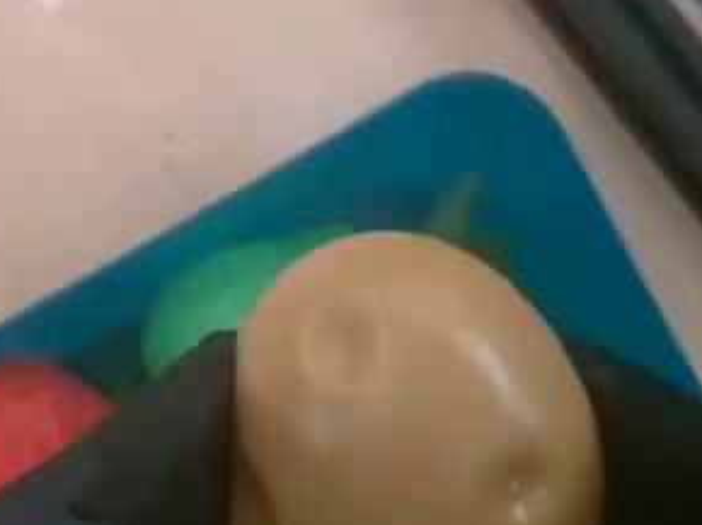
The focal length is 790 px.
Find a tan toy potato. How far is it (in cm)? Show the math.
Location: (419, 443)
Edge pixels: (240, 463), (599, 463)
Size in the image = 599 - 240 = 359 px
True size ≈ 3.8 cm
Distance from the camera = focal length · true size / size in the image = 790 · 3.8 / 359 = 8.4 cm
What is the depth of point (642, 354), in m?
0.147
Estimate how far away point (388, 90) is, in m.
0.211
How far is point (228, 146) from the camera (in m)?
0.207
